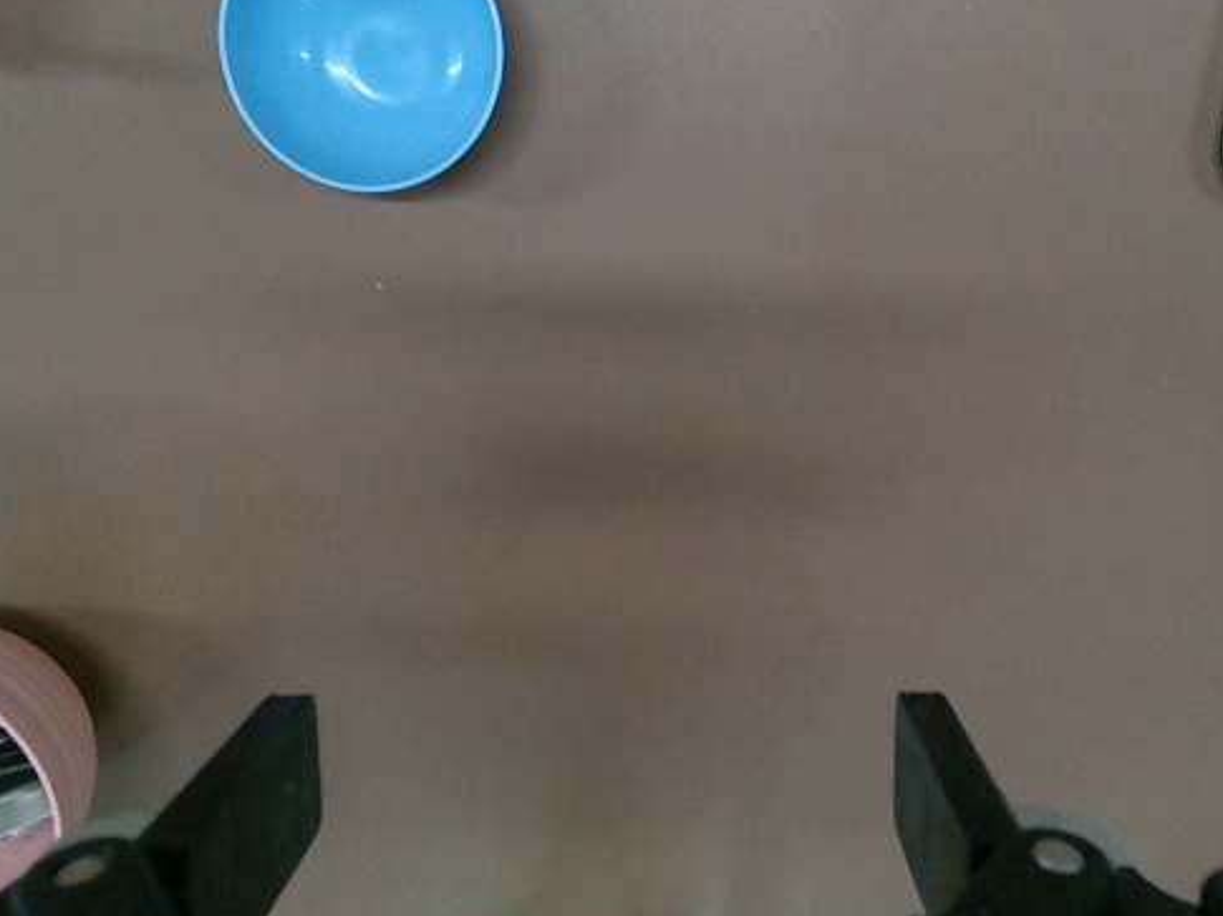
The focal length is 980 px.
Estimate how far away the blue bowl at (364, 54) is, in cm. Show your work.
Real span ≈ 13.2 cm
Opposite edges: (220, 42), (503, 42)
Apparent span = 503 - 220 = 283 px
Distance from the camera = focal length * real span / apparent span = 980 * 13.2 / 283 = 45.7 cm
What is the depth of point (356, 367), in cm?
54.5
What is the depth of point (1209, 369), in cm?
53.9
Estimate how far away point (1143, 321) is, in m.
0.533
